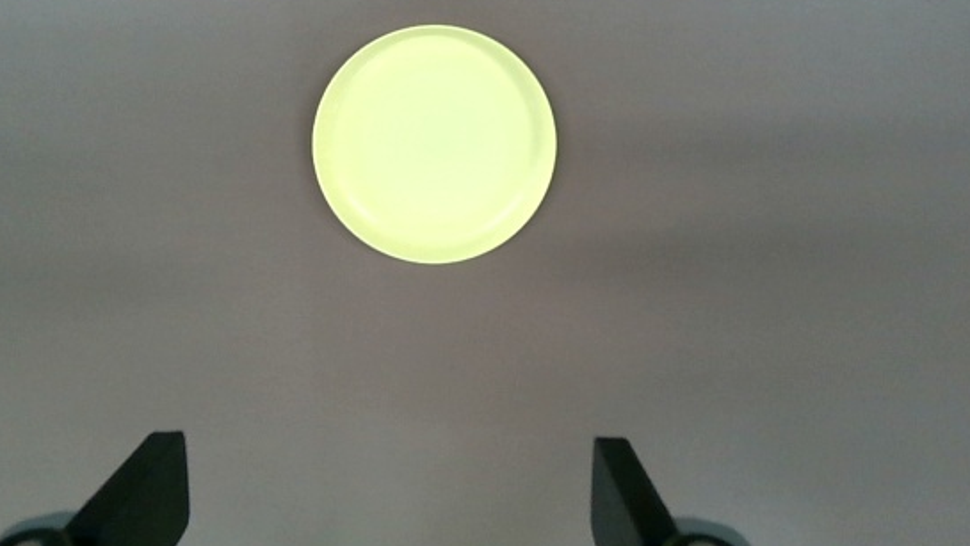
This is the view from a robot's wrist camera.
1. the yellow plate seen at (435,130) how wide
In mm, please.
~185 mm
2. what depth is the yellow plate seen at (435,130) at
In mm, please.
~537 mm
